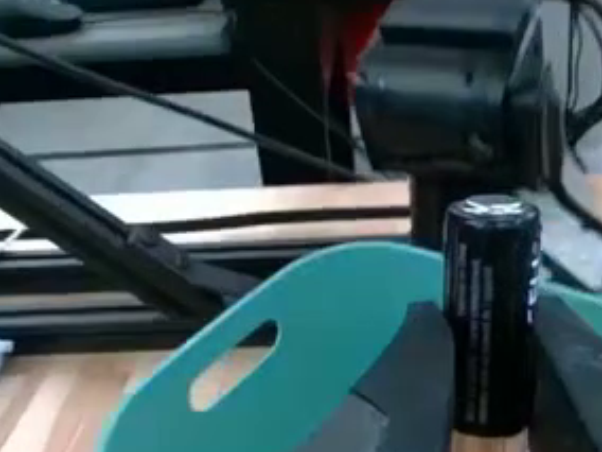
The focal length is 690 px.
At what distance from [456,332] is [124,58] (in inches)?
25.01

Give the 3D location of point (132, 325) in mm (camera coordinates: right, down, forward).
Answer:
(-84, 51, 366)

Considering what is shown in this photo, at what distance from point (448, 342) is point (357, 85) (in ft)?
0.735

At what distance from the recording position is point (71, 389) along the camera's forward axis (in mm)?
354

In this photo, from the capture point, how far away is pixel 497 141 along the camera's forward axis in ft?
0.911

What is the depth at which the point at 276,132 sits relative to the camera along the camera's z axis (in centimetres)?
72.3

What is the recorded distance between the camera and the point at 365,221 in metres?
0.435

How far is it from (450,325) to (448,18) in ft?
0.729

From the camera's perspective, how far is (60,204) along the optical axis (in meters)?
0.335

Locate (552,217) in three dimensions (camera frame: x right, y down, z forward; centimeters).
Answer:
(14.3, -0.5, 37.5)

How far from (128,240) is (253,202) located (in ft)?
0.508

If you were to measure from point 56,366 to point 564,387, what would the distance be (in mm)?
340

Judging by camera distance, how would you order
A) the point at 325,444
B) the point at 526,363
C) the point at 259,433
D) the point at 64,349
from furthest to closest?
1. the point at 64,349
2. the point at 259,433
3. the point at 526,363
4. the point at 325,444

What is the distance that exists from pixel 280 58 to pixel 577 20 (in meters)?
0.574

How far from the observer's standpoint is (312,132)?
2.354 ft

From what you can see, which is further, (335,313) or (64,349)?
(64,349)

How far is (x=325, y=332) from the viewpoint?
0.280m

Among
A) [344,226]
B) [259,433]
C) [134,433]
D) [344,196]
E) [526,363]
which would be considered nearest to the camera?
[526,363]

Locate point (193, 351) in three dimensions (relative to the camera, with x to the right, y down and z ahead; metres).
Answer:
(-0.036, 0.043, 0.246)

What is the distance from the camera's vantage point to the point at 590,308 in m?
0.233

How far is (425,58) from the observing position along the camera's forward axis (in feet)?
0.950

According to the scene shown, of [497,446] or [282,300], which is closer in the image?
[497,446]

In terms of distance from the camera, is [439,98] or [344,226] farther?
[344,226]
